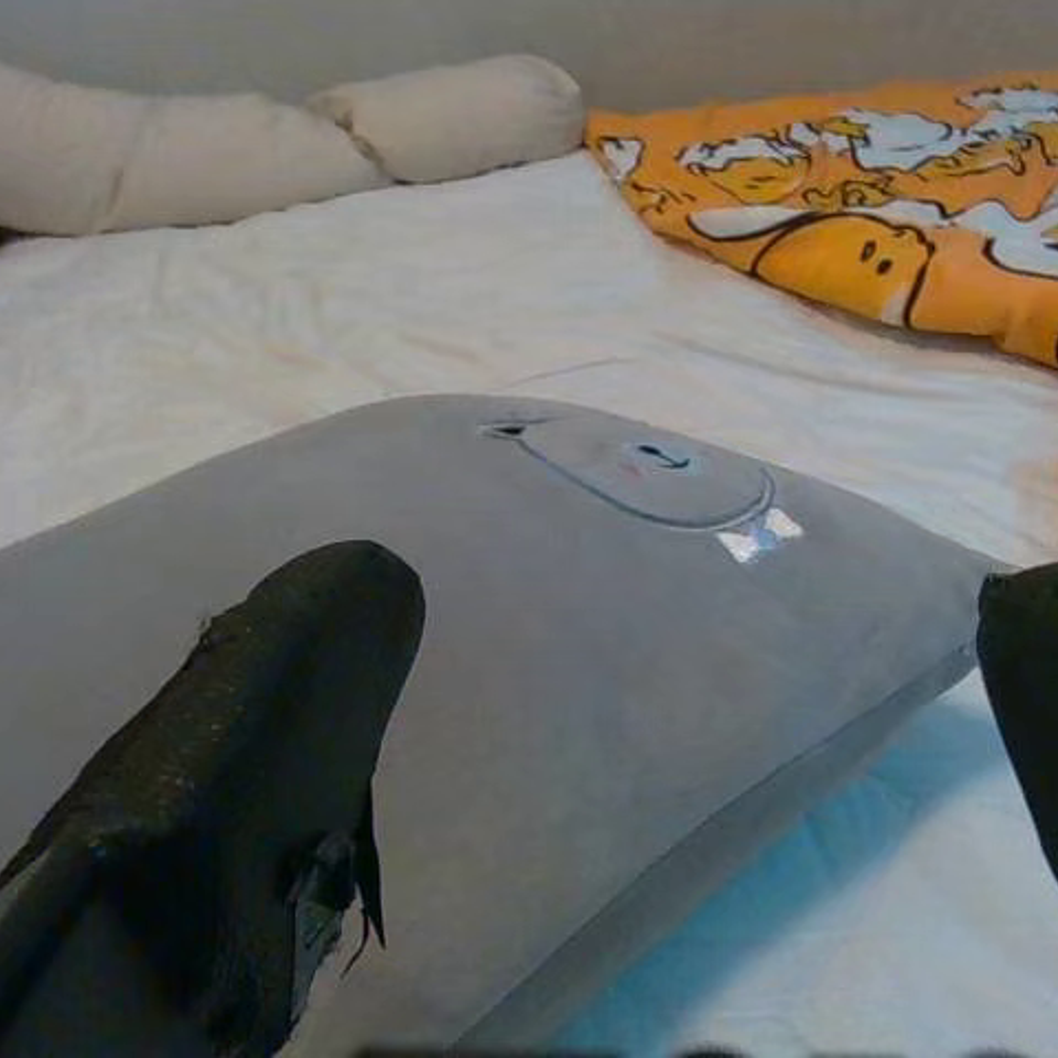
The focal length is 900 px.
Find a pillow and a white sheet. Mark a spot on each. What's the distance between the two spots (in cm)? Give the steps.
Pillow: at (448, 122), depth ≈ 98.8 cm
White sheet: at (84, 369), depth ≈ 67.8 cm
Offset in the image plane ≈ 39.1 cm
Depth offset = 98.8 − 67.8 = 31.0 cm
Total distance = √(offset in the image plane² + depth offset²) = √(39.1² + 31.0²) = 49.9 cm
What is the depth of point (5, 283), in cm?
85.5
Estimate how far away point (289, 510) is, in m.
0.236
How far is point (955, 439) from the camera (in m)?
0.499
